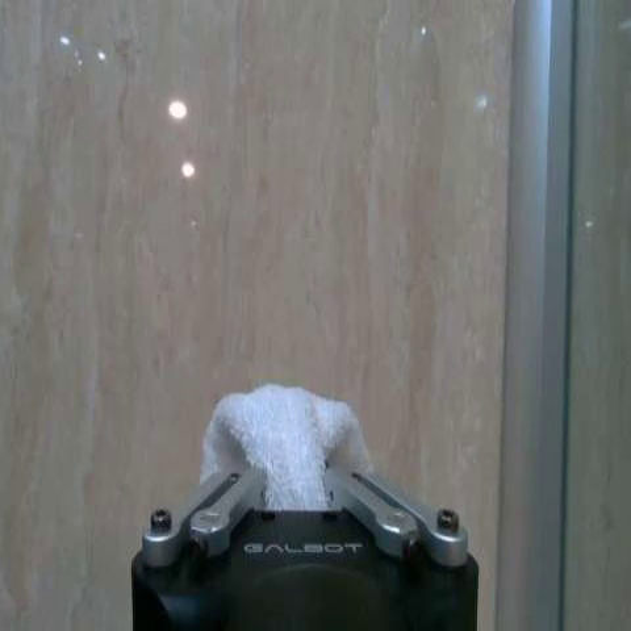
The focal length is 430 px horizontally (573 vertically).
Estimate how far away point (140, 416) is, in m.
0.341
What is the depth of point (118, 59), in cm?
35.4
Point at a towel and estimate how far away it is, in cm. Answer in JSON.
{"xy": [276, 441], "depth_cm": 17.8}
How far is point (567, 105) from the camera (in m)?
0.366
